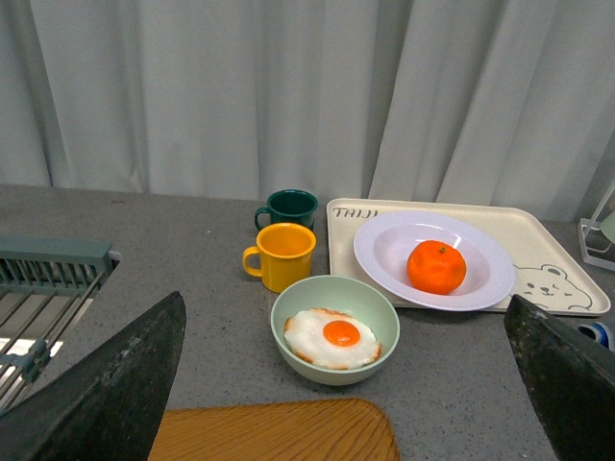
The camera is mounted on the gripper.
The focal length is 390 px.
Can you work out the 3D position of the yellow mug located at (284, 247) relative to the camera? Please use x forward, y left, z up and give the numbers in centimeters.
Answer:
(53.2, 3.0, -1.5)
